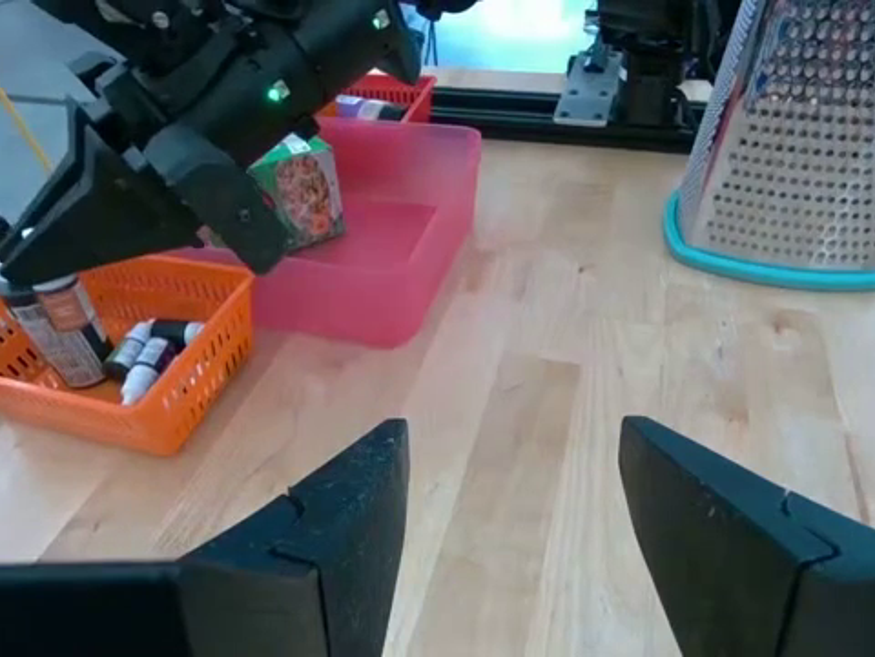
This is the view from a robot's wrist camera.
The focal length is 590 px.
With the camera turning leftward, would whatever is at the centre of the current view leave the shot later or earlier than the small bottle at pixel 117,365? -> earlier
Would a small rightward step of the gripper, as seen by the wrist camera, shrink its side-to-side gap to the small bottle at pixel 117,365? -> no
